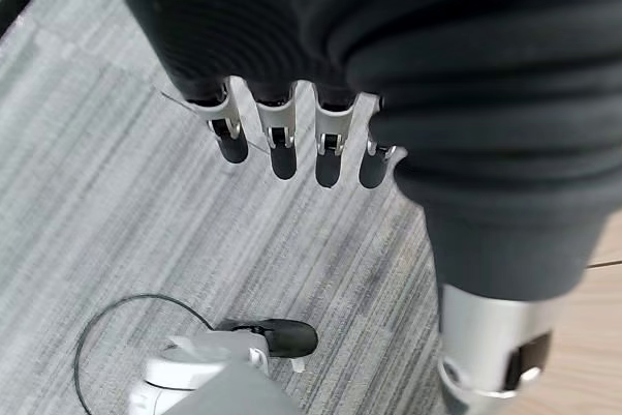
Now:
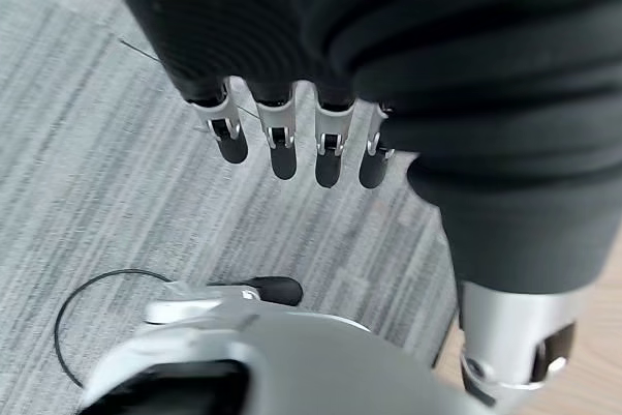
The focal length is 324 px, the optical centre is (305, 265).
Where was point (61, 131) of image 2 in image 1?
[104, 174]
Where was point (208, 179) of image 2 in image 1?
[230, 219]
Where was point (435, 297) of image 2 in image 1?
hidden
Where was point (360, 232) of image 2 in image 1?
[383, 277]
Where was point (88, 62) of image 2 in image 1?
[133, 113]
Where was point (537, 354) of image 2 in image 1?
on the gripper
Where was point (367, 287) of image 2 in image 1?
[390, 338]
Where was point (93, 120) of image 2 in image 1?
[133, 164]
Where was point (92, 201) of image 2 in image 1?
[124, 238]
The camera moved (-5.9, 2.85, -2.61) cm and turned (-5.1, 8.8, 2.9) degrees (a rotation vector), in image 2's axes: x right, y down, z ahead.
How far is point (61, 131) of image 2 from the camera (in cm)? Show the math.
Match in image 1: (104, 174)
Lens distortion: small
Without the rotation = (104, 174) rotated by (5.1, -8.8, -2.9) degrees = (13, 142)
Parallax in x = 13 - 61 = -48 px
Pixels from centre = 13 - 305 = -292 px
Depth = (focal length × move right - pixels from centre × move ahead) / parallax = (324 × (-5.9) - (-292) × (-2.61)) / (-48) = (-1911.6 - 762.12) / (-48) = -2673.72 / (-48) = 55.7 cm
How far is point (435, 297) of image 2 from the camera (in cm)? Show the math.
Match in image 1: hidden, so can't triangulate
Depth ≈ 69.6 cm
